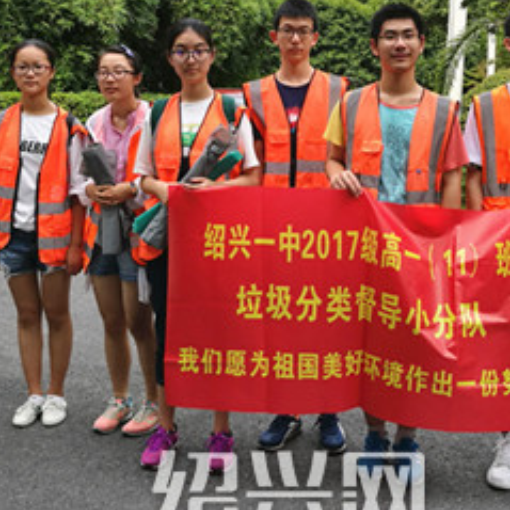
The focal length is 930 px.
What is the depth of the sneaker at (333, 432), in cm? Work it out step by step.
Edge pixels: (329, 413), (333, 455)
Actual span across the view ~ 17.1 cm
Apparent span = sqrt((333 - 329)**2 + (455 - 413)**2) = 42 px
Depth = focal length * actual span / apparent span = 930 * 17.1 / 42 = 378.6 cm
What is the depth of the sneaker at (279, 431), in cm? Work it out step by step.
Edge pixels: (295, 416), (263, 451)
Actual span across the view ~ 19.3 cm
Apparent span = sqrt((295 - 263)**2 + (451 - 416)**2) = 47 px
Depth = focal length * actual span / apparent span = 930 * 19.3 / 47 = 381.9 cm
